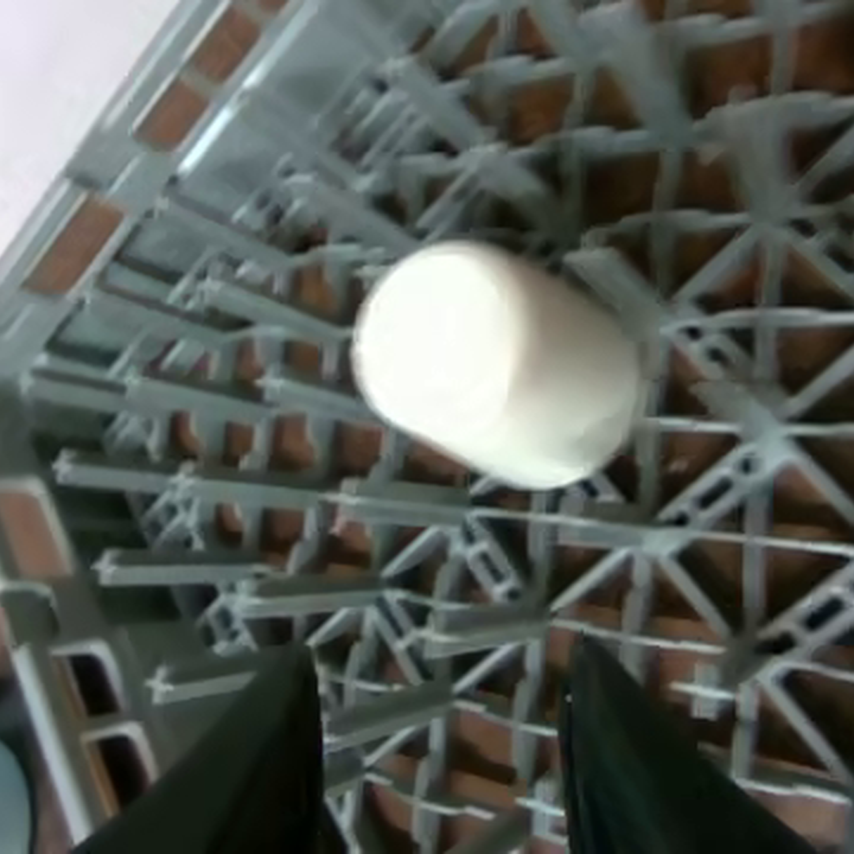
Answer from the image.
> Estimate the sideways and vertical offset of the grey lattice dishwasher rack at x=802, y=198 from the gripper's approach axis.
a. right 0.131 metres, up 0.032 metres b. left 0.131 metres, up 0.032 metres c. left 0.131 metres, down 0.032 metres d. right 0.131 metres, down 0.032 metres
a. right 0.131 metres, up 0.032 metres
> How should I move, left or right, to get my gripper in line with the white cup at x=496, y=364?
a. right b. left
a. right
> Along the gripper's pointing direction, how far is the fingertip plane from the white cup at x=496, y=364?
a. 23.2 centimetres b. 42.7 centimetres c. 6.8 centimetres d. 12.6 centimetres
d. 12.6 centimetres
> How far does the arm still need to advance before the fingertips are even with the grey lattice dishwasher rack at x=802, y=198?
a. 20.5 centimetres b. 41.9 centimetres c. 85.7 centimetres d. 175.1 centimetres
a. 20.5 centimetres
